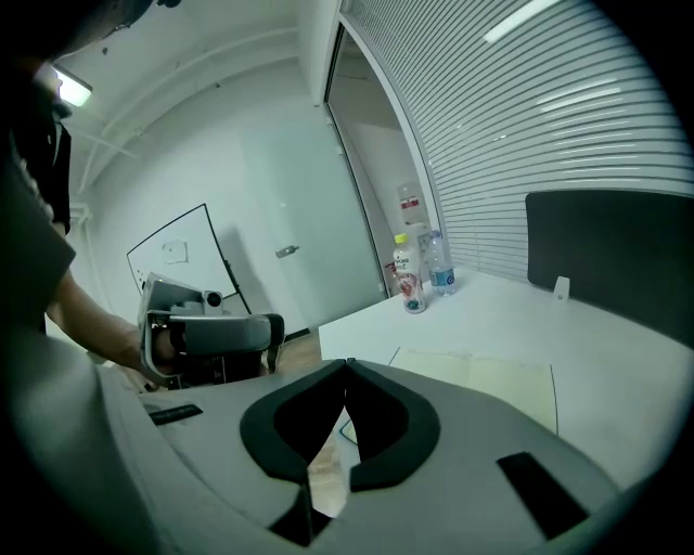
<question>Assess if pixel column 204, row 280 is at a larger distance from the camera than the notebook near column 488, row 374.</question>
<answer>Yep.</answer>
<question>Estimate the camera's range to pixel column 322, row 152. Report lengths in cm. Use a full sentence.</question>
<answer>Pixel column 322, row 152 lies at roughly 131.9 centimetres from the camera.</answer>
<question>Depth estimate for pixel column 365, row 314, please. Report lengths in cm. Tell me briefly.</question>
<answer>Pixel column 365, row 314 sits 51.4 centimetres from the camera.</answer>
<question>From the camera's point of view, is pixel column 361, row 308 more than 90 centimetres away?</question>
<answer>Yep.</answer>
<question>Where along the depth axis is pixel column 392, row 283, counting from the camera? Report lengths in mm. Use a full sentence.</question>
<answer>Measured from the camera, pixel column 392, row 283 is 1736 millimetres away.</answer>
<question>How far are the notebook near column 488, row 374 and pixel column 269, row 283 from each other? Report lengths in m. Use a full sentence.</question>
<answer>The vector from the notebook near column 488, row 374 to pixel column 269, row 283 has a length of 1.814 metres.</answer>
